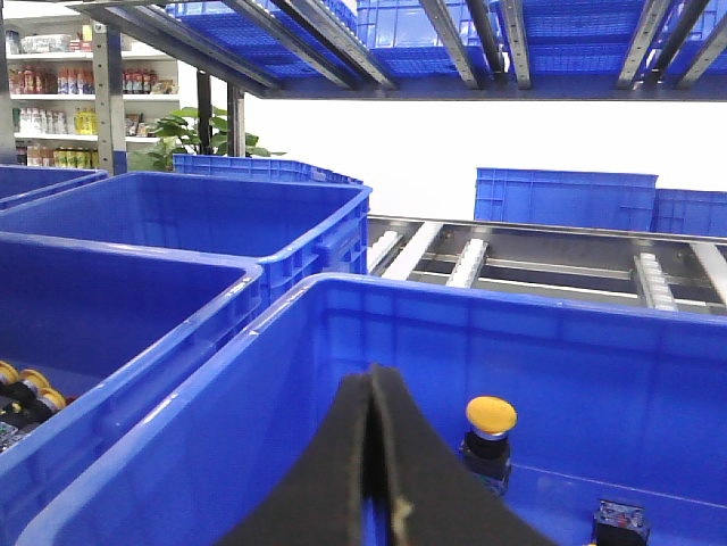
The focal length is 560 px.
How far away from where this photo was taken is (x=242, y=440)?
15.17 inches

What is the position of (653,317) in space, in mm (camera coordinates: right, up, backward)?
(215, -42, -412)

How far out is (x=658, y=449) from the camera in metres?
0.45

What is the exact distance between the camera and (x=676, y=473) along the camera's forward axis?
17.66 inches

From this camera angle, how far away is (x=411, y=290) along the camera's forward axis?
470mm

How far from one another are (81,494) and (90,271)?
360mm

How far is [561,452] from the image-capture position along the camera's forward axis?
1.555ft

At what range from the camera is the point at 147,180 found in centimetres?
91.2

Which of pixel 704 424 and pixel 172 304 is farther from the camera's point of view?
pixel 172 304

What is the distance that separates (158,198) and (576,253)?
0.77m

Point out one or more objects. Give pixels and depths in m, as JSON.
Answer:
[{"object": "blue box", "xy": [341, 294], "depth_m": 0.493}, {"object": "small dark block", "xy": [621, 521], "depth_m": 0.401}]

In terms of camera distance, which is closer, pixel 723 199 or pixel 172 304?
pixel 172 304

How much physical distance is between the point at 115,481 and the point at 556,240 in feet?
3.20

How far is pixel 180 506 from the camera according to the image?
324mm

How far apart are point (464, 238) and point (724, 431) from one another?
2.448ft

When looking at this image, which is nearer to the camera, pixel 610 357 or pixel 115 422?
pixel 115 422

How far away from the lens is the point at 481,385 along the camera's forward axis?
1.564ft

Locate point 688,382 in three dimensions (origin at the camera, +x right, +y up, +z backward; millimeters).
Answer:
(244, -91, -420)
